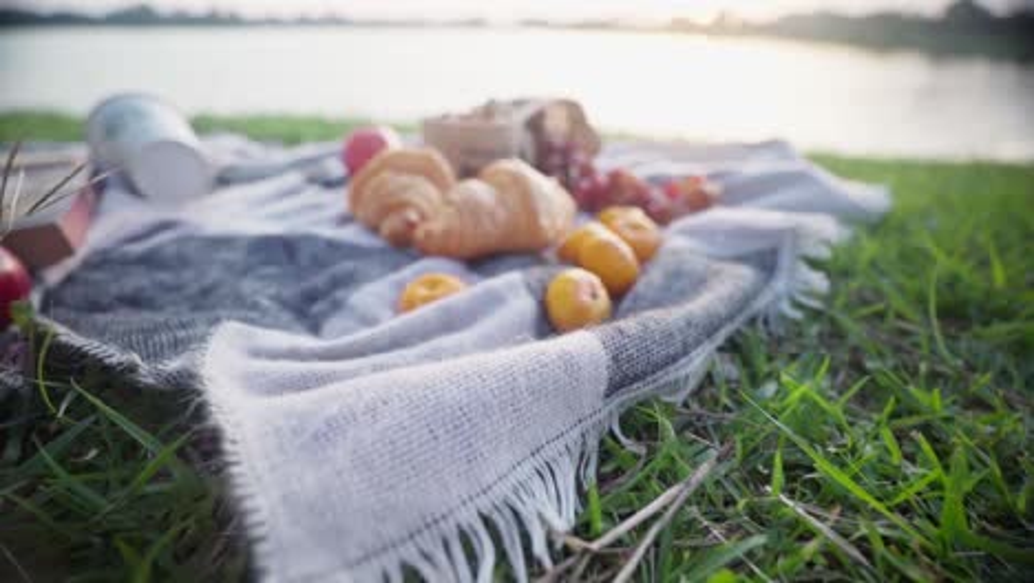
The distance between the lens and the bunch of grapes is 661 millimetres.
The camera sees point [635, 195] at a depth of 660 millimetres.
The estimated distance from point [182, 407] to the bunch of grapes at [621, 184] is 441 millimetres.
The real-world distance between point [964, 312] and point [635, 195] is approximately 285 millimetres.
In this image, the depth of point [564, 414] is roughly 348 millimetres.
